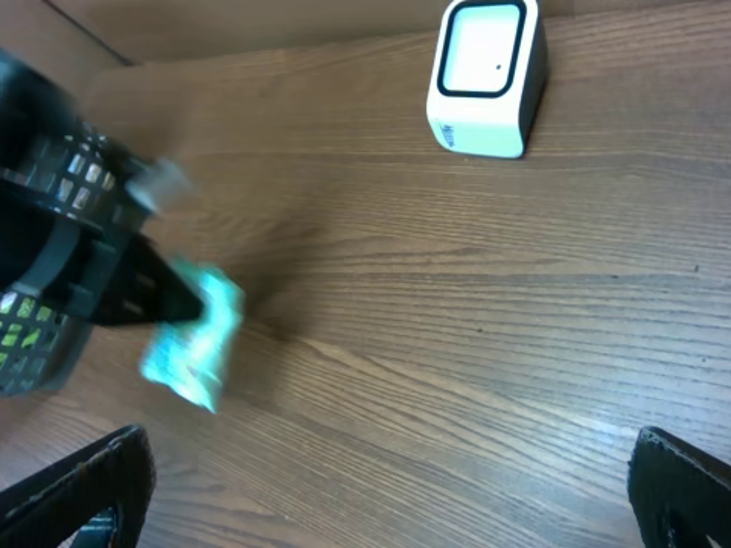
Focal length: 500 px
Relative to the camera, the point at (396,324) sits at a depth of 0.464 m.
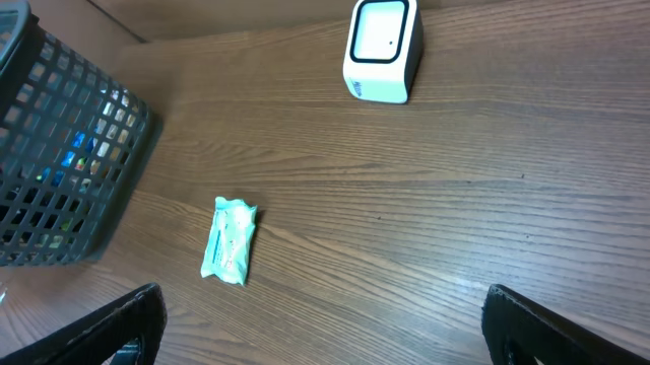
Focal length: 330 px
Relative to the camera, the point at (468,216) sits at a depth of 0.379 m.
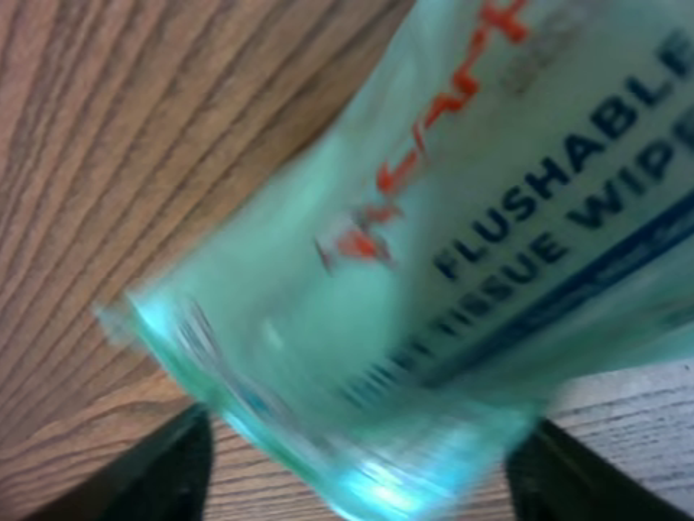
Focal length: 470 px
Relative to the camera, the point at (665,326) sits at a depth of 0.078 m.
